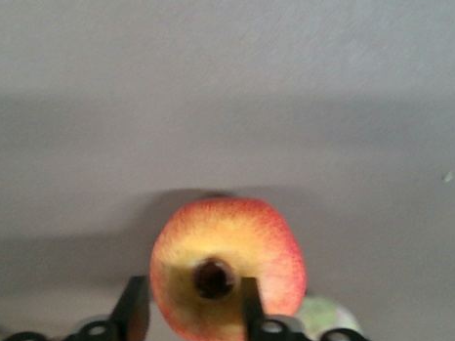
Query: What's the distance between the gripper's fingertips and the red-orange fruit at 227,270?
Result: 0.7 inches
